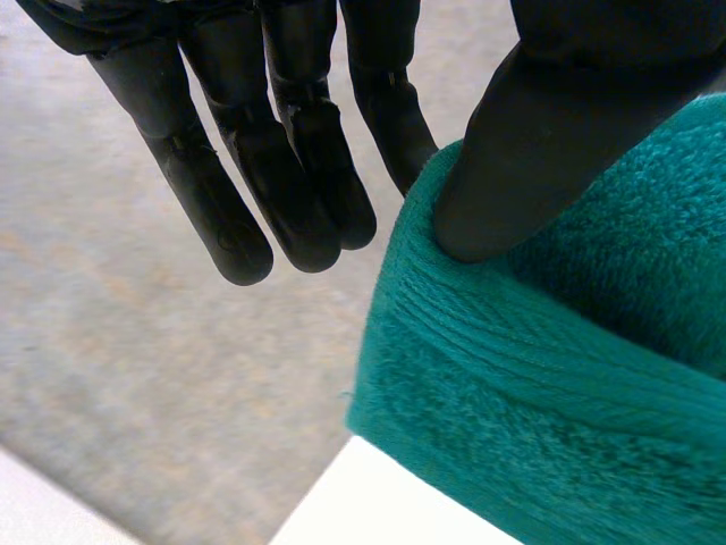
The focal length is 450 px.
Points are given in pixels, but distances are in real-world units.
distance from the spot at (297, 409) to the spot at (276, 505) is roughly 15.8cm
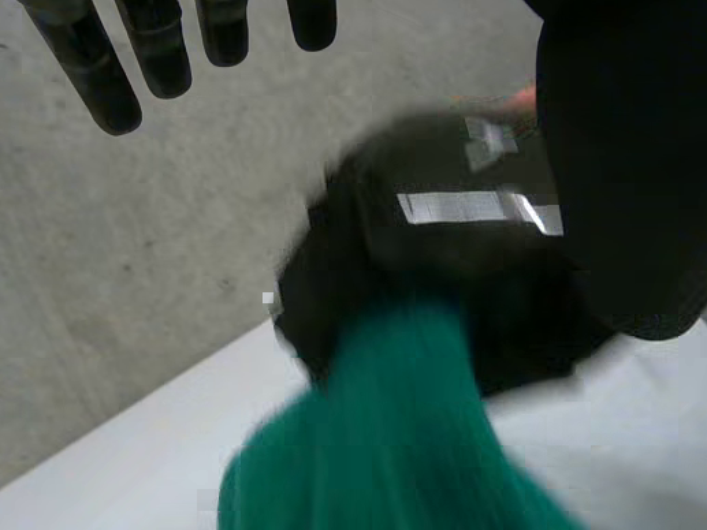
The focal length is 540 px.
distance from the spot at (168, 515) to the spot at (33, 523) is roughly 15.2cm
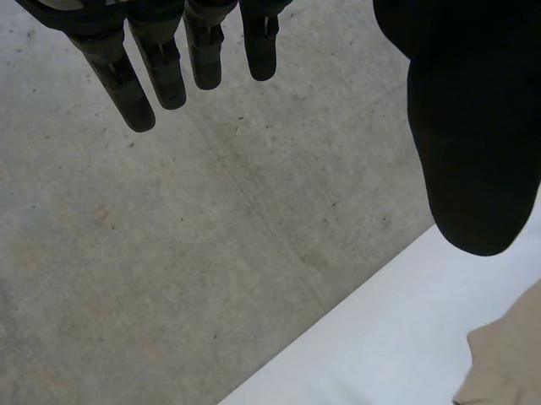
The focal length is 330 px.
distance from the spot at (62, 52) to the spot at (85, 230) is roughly 34.8cm
